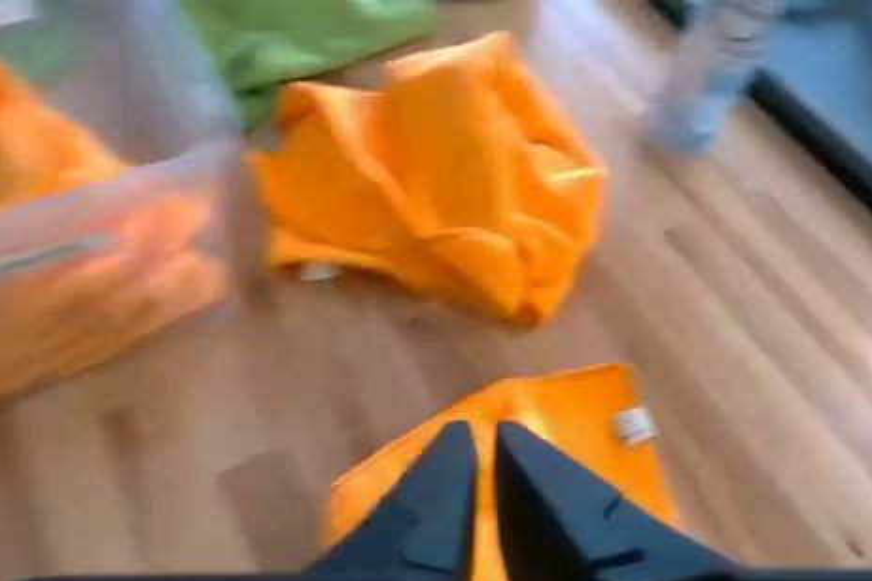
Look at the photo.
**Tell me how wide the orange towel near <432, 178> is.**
24.3 cm

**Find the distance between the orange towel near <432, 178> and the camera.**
43.1 cm

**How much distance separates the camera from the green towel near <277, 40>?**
49.2 cm

